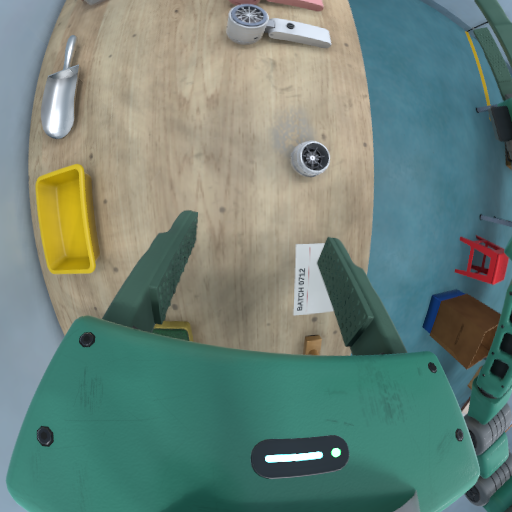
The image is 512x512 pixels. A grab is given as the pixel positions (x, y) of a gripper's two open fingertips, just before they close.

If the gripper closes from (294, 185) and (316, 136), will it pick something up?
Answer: Yes

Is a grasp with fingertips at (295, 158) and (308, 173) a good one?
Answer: No

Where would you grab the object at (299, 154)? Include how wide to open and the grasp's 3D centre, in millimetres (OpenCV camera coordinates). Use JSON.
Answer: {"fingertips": [[295, 138], [317, 184]], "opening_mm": 71, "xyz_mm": [70, -131, 287]}

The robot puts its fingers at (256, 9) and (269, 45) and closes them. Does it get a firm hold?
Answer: Yes

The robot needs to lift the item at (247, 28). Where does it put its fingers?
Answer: [[272, 16], [274, 40]]

